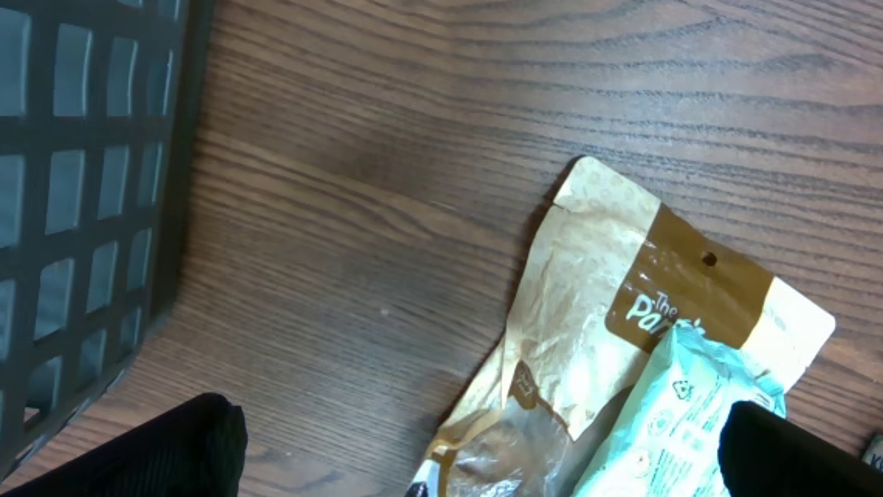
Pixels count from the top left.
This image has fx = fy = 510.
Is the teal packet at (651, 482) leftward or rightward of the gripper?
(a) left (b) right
b

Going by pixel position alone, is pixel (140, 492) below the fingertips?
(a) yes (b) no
a

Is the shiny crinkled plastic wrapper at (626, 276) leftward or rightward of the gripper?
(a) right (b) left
a

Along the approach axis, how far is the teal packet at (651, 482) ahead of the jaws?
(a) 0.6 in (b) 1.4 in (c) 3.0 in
c

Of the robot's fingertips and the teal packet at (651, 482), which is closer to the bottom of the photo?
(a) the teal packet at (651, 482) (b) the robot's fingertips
a

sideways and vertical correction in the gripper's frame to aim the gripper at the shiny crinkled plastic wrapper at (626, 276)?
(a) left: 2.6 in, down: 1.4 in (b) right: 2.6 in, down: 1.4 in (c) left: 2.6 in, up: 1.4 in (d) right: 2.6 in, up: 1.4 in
b

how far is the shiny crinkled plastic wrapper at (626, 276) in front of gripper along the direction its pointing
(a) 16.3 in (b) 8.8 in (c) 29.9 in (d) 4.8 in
d

